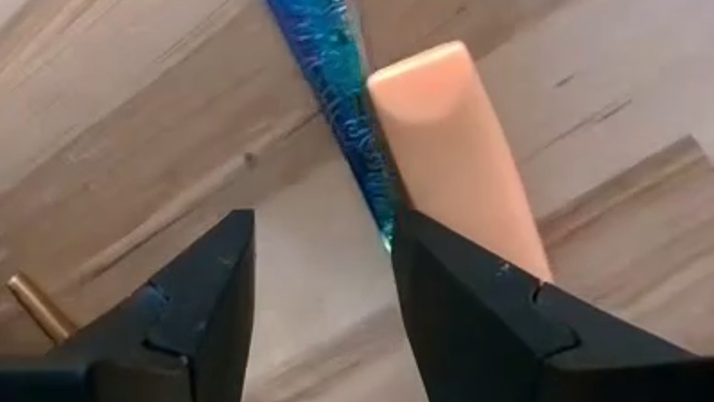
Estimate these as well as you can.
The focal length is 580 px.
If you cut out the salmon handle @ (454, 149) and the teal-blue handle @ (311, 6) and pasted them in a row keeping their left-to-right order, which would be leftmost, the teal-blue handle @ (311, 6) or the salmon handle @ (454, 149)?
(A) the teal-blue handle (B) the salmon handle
A
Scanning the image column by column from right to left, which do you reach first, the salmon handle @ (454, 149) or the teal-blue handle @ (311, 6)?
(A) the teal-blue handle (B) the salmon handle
B
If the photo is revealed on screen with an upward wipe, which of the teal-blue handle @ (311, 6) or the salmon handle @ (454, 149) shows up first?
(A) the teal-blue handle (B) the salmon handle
B
